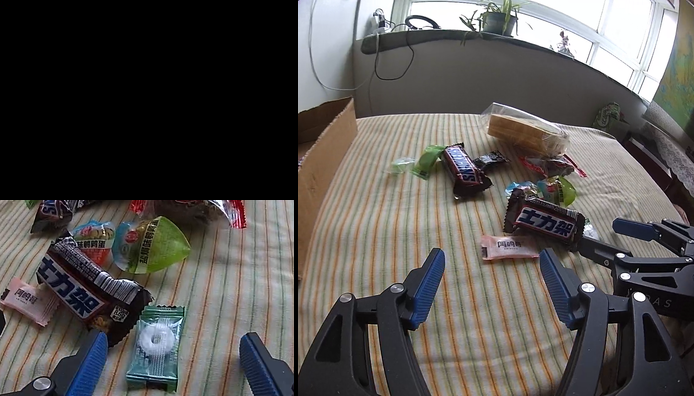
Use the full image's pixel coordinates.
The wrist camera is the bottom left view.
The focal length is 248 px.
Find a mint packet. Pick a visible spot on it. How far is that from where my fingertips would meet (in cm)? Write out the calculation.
Where the fingertips would meet: at (173, 339), depth ≈ 12.9 cm
Mint packet: at (156, 347), depth ≈ 12.3 cm
Forward = object depth − fingertip depth = 12.3 − 12.9 = -0.6 cm
Right of the fingertips ≈ -0.8 cm
Down from the fingertips ≈ 0.2 cm
Total distance = √(forward² + right² + down²) = √((-0.6)² + (-0.8)² + 0.2²) = 1.0 cm
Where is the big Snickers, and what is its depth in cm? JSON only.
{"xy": [89, 291], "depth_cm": 12.6}
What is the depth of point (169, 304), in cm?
14.3
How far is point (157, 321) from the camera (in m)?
0.133
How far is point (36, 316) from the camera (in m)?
0.137
